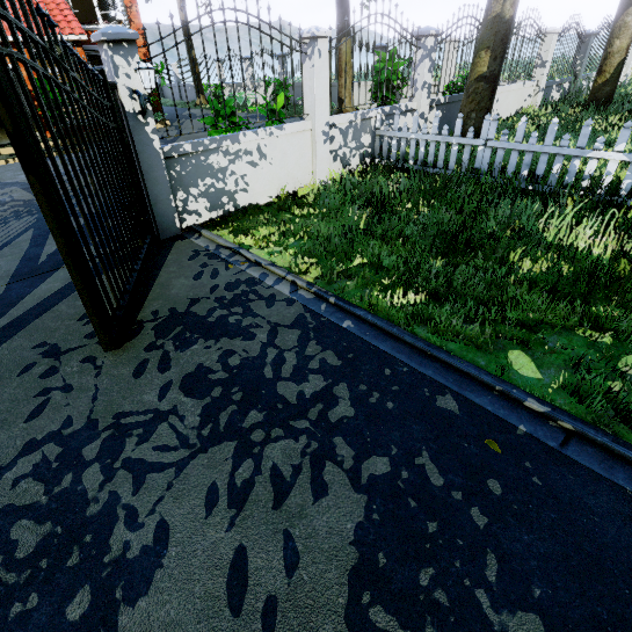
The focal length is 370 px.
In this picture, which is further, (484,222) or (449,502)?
(484,222)

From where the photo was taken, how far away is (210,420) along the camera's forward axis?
2697 millimetres

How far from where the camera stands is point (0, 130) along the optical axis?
1533 centimetres

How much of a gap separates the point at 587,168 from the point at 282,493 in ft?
20.6

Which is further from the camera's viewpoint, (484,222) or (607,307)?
(484,222)

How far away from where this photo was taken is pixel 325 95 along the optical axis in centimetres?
660

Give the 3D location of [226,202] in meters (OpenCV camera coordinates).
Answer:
(-1.54, -1.94, 6.23)

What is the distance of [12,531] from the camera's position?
2.06 meters

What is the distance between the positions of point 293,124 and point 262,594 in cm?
668

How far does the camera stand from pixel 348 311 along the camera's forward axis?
3824 mm

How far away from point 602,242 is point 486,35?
609cm

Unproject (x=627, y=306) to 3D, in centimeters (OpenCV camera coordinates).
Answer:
(296, -9, 368)

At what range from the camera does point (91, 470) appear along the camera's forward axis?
2.37 m

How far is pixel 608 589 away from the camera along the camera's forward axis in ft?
6.05

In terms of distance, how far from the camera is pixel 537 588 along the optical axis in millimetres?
1847

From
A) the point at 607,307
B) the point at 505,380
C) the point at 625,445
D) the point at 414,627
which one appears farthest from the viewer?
the point at 607,307

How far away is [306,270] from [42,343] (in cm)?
292

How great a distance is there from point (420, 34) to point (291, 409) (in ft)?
28.7

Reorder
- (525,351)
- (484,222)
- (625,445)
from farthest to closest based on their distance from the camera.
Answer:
(484,222)
(525,351)
(625,445)

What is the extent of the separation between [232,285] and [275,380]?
1724 millimetres

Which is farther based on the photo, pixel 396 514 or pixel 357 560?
pixel 396 514

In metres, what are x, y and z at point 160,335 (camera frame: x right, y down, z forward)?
(-1.52, 0.19, 3.55)

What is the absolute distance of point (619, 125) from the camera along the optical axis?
956 centimetres
